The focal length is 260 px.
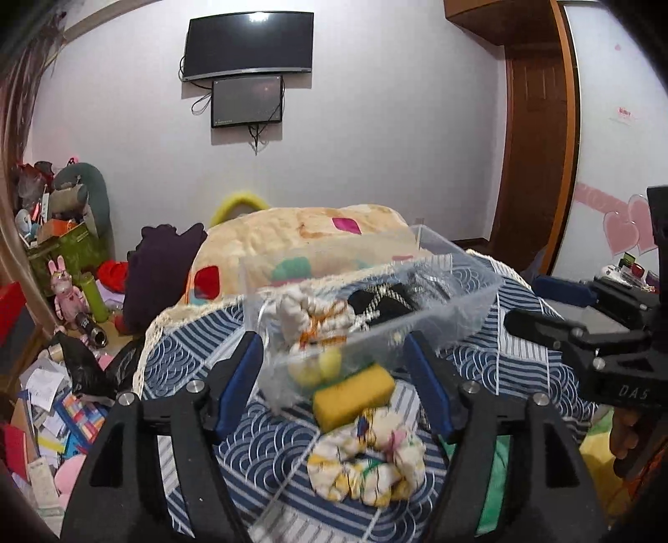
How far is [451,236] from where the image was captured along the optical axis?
2.12 metres

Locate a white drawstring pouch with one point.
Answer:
[308,318]

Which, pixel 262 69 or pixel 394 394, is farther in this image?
pixel 262 69

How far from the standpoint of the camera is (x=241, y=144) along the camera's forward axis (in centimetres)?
127.7

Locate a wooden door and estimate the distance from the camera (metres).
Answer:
[531,146], 1.472 metres

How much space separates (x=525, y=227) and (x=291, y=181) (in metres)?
1.92

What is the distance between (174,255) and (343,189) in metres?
1.22

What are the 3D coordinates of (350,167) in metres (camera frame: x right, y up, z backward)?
(0.105, 0.660, -1.554)

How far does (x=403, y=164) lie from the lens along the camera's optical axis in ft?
5.42

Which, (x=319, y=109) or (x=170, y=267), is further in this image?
(x=319, y=109)

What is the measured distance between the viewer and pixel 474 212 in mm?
2086

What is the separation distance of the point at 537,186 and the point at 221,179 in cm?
232.5

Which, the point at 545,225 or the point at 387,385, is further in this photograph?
the point at 545,225

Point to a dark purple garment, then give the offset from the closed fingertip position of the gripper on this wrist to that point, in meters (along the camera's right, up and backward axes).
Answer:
(162, 266), offset (-0.463, 0.045, -0.450)

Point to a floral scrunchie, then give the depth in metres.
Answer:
(368, 463), 0.150 metres

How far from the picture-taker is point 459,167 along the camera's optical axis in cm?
180.8

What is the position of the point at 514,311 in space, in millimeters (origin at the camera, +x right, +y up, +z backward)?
(106, -24, -123)

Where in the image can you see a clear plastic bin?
(454, 283)

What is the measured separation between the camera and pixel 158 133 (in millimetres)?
1057

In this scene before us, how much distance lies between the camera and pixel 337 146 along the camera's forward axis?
1459 mm

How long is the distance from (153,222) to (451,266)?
1628 millimetres

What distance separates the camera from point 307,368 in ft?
0.58

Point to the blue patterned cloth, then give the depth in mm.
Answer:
(271, 443), 174 mm
